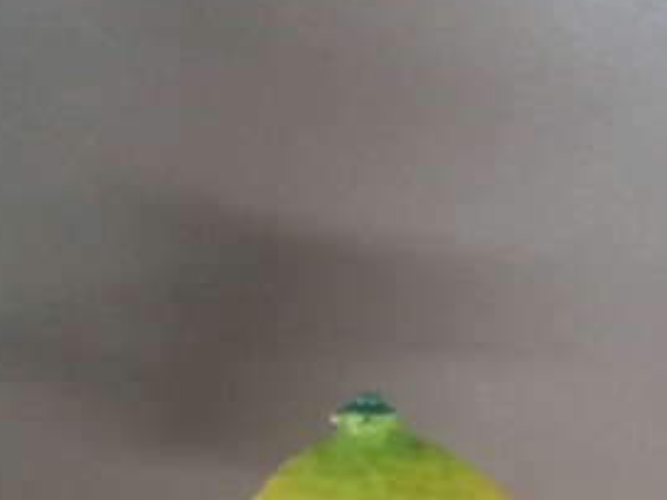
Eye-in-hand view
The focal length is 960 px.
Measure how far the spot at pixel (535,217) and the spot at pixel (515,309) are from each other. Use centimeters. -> 2.9
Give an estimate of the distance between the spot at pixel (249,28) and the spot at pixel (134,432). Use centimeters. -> 13.4
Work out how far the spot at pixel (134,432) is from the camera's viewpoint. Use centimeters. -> 31.5
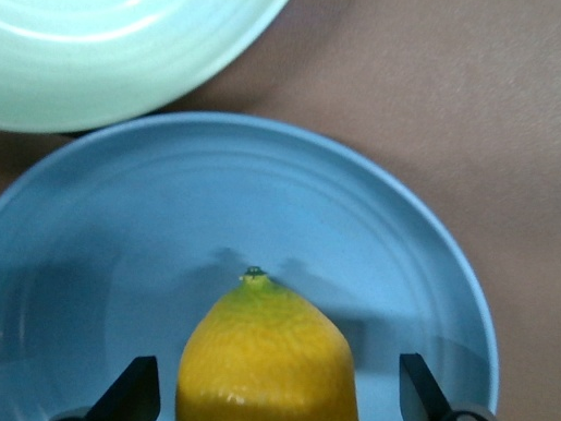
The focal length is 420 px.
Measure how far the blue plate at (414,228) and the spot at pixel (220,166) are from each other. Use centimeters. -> 6.8
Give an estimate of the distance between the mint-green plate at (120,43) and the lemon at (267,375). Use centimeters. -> 11.2
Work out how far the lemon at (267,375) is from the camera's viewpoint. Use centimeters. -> 11.4
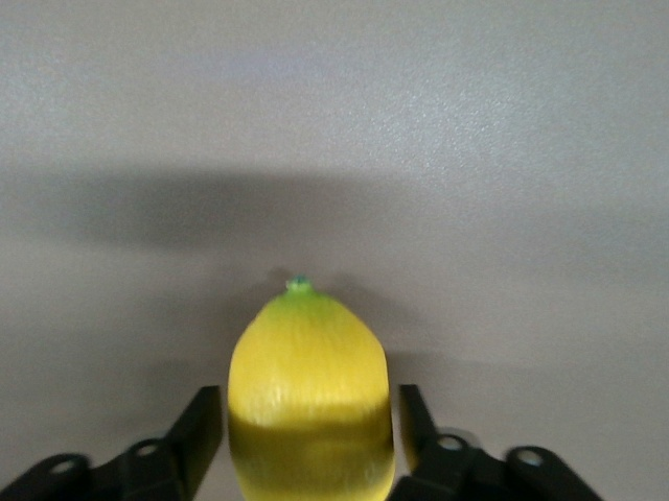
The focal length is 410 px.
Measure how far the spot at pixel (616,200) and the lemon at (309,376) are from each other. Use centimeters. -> 13.0
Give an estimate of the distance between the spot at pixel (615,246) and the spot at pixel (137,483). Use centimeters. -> 17.5
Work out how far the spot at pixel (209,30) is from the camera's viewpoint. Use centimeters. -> 13.9
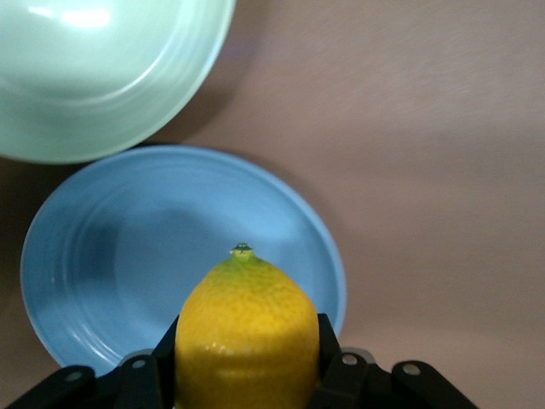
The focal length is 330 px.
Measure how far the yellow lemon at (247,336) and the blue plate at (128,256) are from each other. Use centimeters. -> 13.4
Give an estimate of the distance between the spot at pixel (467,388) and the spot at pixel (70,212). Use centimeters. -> 31.2
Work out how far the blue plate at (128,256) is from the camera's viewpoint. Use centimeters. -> 21.1
